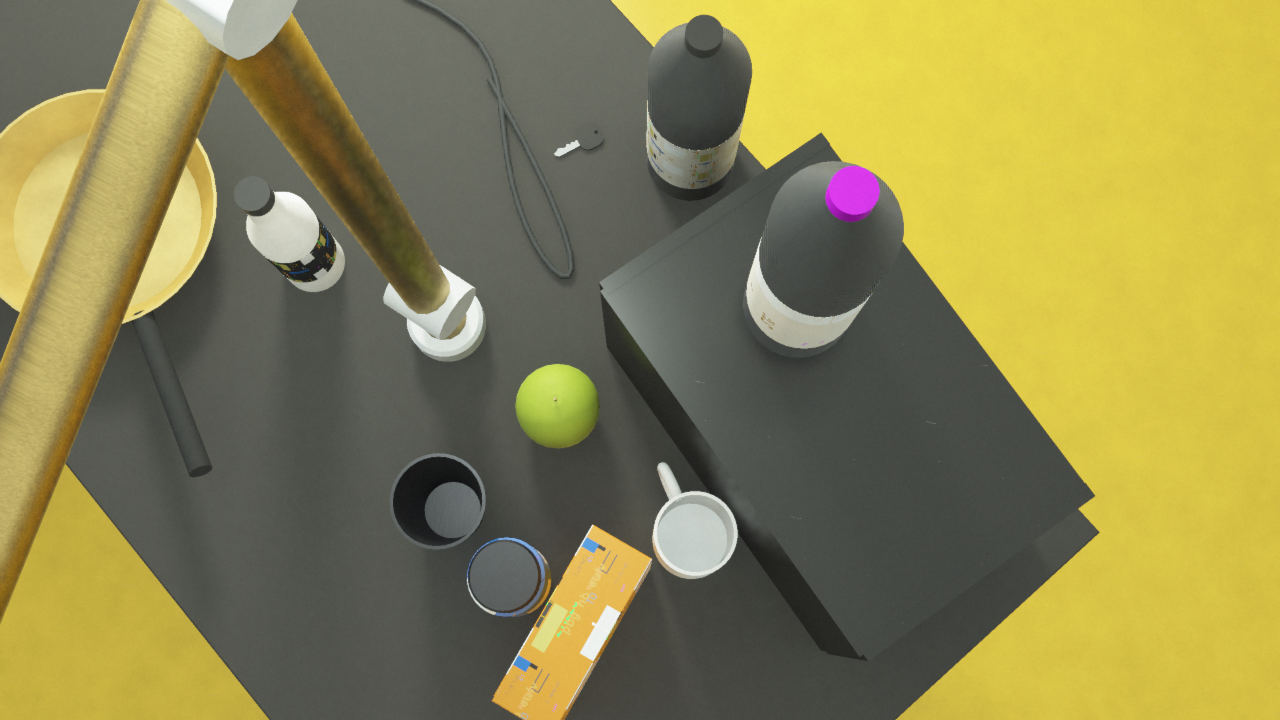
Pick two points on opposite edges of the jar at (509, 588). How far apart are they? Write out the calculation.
Actual span ≈ 6.7 cm
Edges: (509, 538), (509, 616)
Span in the image = 616 - 538 = 78 px
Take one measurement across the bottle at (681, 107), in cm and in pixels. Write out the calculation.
Actual span ≈ 8.4 cm
Edges: (647, 106), (745, 109)
Span in the image = √((745 - 647)² + (109 - 106)²) = 98 px
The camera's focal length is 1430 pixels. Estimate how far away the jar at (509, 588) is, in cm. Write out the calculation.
Depth = focal length · actual span / span in the image = 1430 · 6.7 / 78 = 122.8 cm
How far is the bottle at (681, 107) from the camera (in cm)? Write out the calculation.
Depth = focal length · actual span / span in the image = 1430 · 8.4 / 98 = 122.6 cm
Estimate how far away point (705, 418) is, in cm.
113.7
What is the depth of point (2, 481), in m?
0.663
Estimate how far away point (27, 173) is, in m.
1.417
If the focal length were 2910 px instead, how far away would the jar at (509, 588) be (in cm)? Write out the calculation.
Depth = focal length · actual span / span in the image = 2910 · 6.7 / 78 = 250.0 cm
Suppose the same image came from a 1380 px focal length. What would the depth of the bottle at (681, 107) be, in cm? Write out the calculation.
Depth = focal length · actual span / span in the image = 1380 · 8.4 / 98 = 118.3 cm
